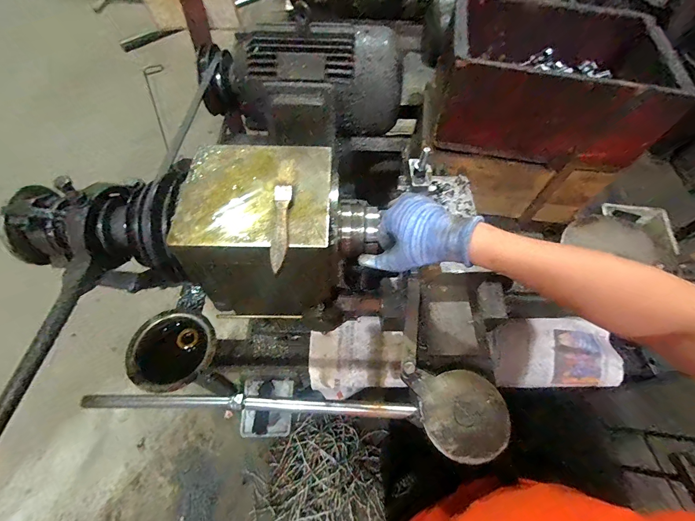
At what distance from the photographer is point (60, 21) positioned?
141.1 centimetres

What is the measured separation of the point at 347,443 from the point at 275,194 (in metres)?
1.02

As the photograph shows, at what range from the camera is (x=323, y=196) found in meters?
0.39

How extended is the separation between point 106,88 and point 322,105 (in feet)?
5.45

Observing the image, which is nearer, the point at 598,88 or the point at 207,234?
the point at 207,234

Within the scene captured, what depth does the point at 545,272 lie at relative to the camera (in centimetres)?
33.4

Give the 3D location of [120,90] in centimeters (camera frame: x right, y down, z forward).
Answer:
(-114.1, -85.3, 167.2)

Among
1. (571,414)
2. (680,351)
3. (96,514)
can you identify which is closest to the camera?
(680,351)

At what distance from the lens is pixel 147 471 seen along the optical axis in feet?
3.67

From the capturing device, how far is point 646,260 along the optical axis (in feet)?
1.79

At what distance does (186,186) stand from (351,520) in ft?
3.68

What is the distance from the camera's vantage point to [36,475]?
110.8 cm

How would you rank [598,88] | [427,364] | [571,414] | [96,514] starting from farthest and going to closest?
[96,514], [571,414], [598,88], [427,364]

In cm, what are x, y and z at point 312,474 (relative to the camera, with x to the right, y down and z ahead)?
(-11.3, 69.6, 108.4)

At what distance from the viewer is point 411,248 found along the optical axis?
1.219 ft

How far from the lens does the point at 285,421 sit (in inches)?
23.40

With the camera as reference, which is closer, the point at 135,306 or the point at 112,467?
the point at 112,467

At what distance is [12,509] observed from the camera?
103.5cm

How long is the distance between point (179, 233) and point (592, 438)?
703mm

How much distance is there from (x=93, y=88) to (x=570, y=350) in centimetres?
211.5

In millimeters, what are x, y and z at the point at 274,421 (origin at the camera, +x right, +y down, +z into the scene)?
(-128, 282, 585)

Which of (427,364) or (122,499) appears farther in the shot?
(122,499)

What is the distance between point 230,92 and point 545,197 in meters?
0.67
